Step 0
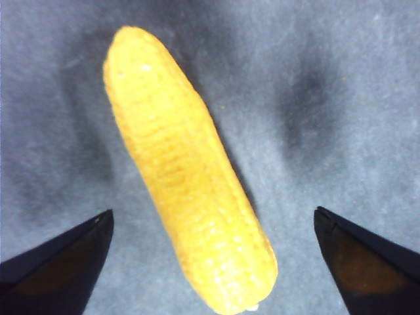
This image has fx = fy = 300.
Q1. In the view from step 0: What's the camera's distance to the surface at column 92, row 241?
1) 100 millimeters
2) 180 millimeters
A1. 1

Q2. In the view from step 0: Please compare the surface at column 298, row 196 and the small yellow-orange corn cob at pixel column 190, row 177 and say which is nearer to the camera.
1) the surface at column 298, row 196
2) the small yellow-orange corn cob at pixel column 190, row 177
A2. 2

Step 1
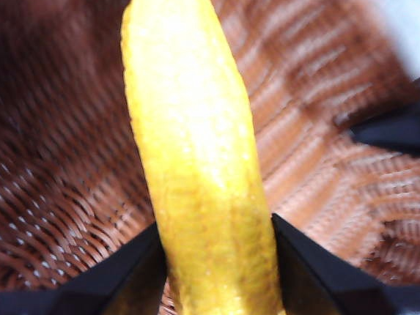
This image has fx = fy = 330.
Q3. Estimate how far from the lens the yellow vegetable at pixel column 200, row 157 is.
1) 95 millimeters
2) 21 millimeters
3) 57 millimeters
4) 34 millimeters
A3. 1

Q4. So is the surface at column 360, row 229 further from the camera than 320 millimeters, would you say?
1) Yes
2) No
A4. 2

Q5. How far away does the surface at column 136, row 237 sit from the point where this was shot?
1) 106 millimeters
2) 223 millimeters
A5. 1

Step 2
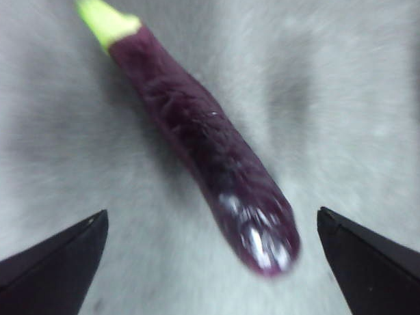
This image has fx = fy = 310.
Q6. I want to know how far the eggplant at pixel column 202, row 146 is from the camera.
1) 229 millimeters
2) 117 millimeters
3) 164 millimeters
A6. 3

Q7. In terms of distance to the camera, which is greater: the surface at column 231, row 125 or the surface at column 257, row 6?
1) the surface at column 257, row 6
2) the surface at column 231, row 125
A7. 1

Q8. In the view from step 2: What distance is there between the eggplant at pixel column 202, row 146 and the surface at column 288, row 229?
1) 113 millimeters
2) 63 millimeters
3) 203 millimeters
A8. 2

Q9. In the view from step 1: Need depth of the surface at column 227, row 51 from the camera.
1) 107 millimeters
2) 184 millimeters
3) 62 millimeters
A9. 1

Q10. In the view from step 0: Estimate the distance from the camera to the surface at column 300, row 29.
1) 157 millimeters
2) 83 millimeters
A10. 1

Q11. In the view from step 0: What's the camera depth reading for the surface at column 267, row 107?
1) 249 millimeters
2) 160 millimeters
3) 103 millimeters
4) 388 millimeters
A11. 2

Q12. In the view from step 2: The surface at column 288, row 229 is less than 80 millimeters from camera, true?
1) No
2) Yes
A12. 1

